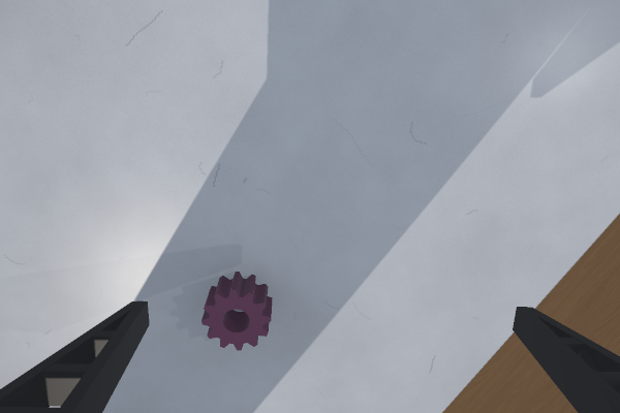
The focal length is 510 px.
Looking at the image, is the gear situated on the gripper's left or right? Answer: Left
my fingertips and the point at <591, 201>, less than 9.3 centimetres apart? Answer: No
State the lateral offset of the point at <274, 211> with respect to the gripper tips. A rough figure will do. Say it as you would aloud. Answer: Left: two centimetres
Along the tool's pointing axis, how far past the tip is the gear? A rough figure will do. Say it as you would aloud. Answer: Ten centimetres
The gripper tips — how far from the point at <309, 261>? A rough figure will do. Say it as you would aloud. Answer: Eleven centimetres
